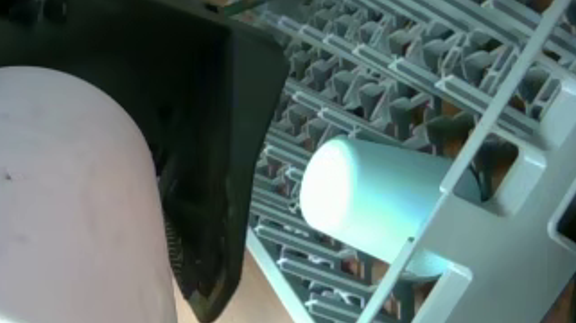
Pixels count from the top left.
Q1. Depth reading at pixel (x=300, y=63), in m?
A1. ~0.671 m

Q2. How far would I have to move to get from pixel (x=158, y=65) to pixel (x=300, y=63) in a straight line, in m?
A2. ~0.515 m

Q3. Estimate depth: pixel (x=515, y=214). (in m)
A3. ~0.334 m

